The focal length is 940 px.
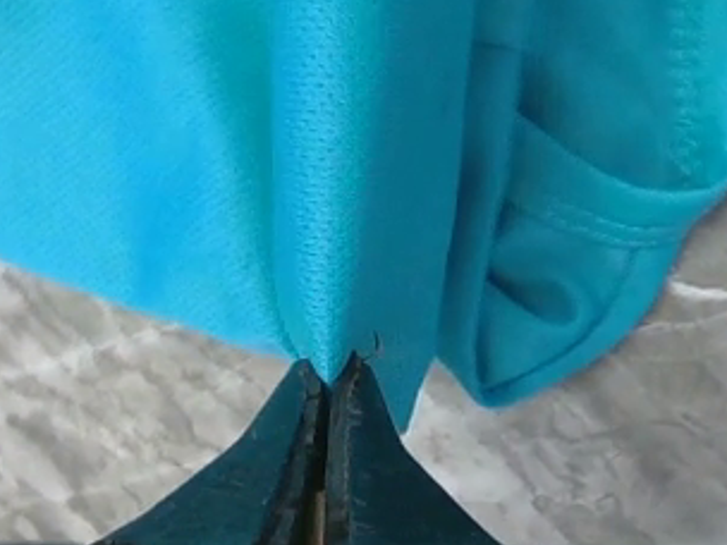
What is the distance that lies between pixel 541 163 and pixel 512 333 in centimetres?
3.3

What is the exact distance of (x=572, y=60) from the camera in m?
0.170

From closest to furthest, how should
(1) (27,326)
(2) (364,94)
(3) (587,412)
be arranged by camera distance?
(2) (364,94)
(3) (587,412)
(1) (27,326)

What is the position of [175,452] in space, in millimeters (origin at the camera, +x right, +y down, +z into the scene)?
(-46, 45, 232)

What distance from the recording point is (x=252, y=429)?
0.114 m

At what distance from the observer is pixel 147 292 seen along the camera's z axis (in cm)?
18.2

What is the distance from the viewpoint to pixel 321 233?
0.440ft

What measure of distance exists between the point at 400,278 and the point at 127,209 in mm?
62

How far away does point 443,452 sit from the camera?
0.203m

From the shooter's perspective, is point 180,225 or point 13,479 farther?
point 13,479

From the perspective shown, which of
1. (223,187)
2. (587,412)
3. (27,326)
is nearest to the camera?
(223,187)

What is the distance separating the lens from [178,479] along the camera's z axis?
0.234 metres

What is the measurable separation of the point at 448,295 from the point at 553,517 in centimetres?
5.6

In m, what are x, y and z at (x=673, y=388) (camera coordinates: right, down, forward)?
(0.060, 0.022, 0.181)

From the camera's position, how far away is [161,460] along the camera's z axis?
0.235 meters

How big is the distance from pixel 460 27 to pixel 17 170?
9.7 centimetres

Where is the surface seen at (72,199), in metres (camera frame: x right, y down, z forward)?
(-0.057, -0.014, 0.183)

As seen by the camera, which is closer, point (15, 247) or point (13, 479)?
point (15, 247)

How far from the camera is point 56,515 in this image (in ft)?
0.830

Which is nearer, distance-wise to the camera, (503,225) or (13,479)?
(503,225)

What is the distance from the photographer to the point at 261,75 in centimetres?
16.4

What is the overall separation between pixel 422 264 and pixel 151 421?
0.113 meters

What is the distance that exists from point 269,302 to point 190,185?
0.026 meters
